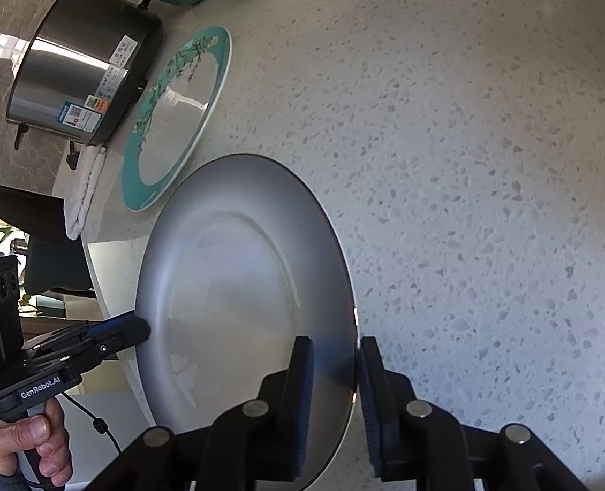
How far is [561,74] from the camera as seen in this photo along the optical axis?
8.5cm

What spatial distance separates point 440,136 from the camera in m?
0.117

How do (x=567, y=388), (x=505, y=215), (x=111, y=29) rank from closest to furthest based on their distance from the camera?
1. (x=567, y=388)
2. (x=505, y=215)
3. (x=111, y=29)

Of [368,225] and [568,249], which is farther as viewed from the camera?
[368,225]

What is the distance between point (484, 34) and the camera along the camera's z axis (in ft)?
0.353

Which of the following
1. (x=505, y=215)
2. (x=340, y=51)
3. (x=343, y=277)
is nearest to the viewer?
(x=505, y=215)

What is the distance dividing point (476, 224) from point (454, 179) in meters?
0.019

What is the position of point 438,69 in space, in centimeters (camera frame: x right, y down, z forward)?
(5.8, -7.9, 12.0)

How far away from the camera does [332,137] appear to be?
0.150 m

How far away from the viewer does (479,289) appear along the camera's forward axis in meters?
0.100

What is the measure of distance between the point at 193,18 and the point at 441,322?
0.427m

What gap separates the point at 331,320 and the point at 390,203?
2.04 inches

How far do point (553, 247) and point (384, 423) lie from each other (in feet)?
0.257

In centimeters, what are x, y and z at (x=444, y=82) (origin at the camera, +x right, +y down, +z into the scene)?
(5.9, -7.1, 11.8)

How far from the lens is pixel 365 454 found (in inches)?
4.45

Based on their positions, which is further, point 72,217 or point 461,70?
point 72,217

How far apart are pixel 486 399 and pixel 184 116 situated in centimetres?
28.1

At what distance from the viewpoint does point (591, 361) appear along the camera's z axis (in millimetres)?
68

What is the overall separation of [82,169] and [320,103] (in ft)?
1.589

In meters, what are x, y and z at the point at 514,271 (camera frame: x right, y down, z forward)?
(0.071, 0.008, 0.093)

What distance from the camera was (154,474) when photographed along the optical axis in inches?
1.95

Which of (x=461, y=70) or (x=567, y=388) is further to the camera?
(x=461, y=70)

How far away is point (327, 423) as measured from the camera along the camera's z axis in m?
0.114
